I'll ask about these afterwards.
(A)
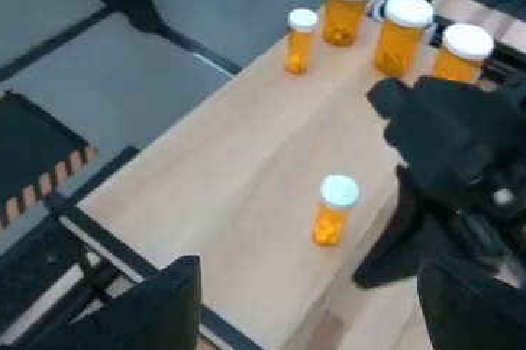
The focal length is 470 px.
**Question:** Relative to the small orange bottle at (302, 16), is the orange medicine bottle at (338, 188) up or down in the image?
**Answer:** down

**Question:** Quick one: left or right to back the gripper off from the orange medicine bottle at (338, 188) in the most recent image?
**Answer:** left

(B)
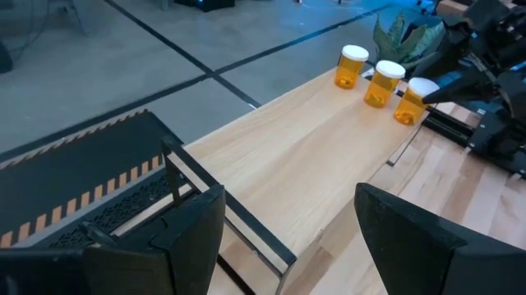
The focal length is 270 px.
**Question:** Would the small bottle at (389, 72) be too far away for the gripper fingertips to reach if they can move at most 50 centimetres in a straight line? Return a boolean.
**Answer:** false

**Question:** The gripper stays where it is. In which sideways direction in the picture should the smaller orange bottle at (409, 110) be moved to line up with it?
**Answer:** left

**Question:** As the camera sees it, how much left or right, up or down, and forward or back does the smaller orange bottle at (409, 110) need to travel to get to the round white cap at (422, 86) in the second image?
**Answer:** 1 centimetre to the right, 3 centimetres up and 2 centimetres back

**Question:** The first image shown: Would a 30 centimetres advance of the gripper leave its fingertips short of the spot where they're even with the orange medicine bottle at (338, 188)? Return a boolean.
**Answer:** false

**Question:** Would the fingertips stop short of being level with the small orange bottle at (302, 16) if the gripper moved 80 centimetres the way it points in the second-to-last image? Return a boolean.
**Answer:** false

